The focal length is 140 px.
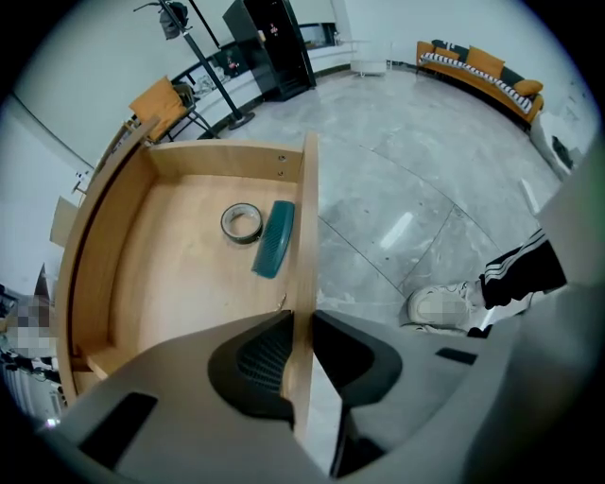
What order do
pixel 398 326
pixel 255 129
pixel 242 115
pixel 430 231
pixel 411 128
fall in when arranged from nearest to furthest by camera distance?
1. pixel 398 326
2. pixel 430 231
3. pixel 411 128
4. pixel 255 129
5. pixel 242 115

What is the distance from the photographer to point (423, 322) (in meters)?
0.280

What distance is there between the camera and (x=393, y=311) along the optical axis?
0.328 metres

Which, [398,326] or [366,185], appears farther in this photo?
[366,185]

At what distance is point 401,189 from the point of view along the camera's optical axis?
0.446 meters

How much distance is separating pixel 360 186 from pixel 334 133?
0.412 metres

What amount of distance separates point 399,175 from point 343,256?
0.402m

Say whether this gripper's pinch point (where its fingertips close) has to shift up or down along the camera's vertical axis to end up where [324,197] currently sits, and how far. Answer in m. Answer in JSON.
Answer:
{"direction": "up", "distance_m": 0.221}

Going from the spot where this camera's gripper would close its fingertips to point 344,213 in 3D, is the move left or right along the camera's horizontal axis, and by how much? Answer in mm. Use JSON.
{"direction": "right", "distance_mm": 137}

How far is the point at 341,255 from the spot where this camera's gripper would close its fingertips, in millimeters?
332

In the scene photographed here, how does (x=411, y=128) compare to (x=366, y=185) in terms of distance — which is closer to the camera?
(x=366, y=185)

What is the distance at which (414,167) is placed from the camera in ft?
1.517

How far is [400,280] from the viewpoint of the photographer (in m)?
0.352

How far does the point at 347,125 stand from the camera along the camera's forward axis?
26.00 inches

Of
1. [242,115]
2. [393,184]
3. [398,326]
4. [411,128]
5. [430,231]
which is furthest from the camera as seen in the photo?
[242,115]

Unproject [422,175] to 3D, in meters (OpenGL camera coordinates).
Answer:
(0.481, 0.268, -0.443)

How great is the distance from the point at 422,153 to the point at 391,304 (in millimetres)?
670

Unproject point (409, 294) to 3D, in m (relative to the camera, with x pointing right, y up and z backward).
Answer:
(0.301, -0.146, -0.331)

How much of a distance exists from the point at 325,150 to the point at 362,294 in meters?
0.636

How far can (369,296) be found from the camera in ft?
1.185

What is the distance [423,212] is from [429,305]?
30.4 cm

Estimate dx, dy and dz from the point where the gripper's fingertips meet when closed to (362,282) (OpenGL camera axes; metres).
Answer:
(0.164, -0.060, -0.269)

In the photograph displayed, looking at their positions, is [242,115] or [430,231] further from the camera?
[242,115]

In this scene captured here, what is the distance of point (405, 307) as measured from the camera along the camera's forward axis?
323 millimetres

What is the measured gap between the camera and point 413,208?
16.18 inches

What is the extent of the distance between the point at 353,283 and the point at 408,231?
246mm

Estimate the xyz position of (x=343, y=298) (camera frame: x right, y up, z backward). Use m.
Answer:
(0.117, -0.158, -0.377)
